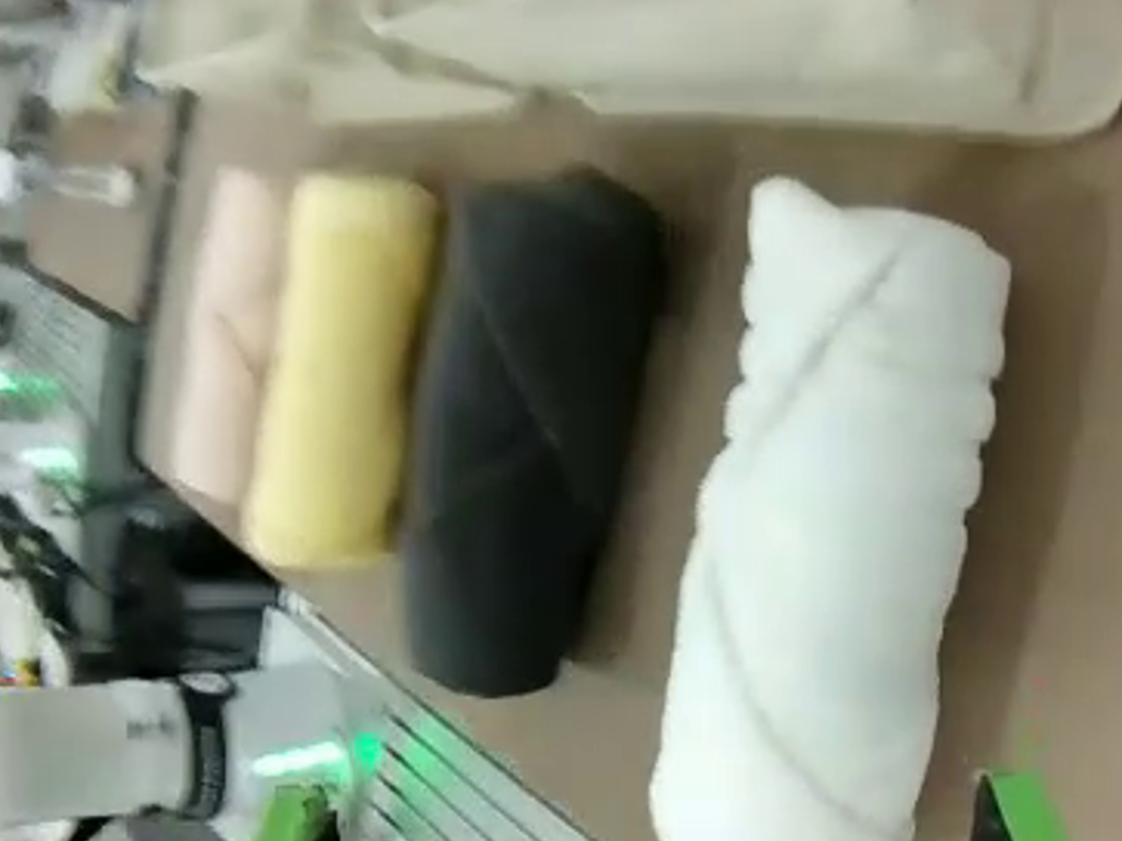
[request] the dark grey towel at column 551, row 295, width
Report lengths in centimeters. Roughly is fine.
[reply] 9 centimeters.
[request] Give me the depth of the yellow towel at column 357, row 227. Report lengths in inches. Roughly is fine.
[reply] 22 inches.
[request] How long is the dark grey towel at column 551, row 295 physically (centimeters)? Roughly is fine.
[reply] 21 centimeters.
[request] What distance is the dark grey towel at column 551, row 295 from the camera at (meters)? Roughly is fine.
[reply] 0.42 meters.
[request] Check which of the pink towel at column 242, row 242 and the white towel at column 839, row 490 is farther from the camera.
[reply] The pink towel.
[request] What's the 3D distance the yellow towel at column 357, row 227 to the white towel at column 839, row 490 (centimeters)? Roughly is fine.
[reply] 35 centimeters.
